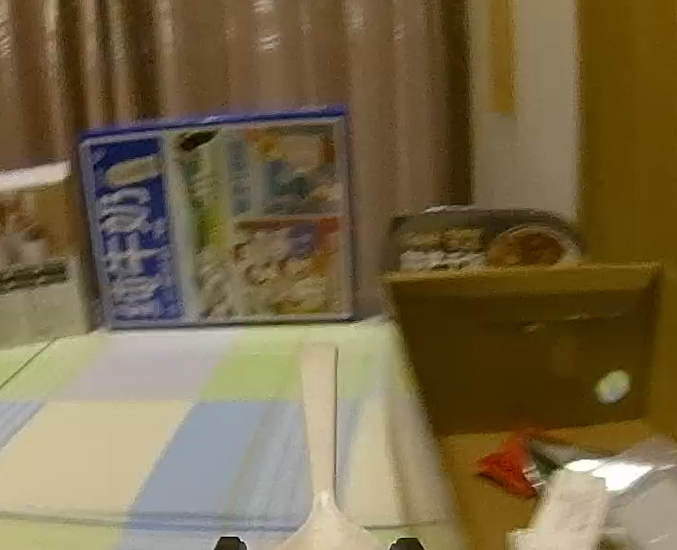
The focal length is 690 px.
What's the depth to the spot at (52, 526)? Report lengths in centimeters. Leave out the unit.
42.3
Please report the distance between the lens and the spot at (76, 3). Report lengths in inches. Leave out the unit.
59.3
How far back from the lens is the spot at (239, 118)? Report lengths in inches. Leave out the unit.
27.0
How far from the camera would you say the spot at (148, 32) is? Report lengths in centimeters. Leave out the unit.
154.3
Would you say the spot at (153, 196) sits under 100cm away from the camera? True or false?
True
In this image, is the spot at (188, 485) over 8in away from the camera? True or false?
True
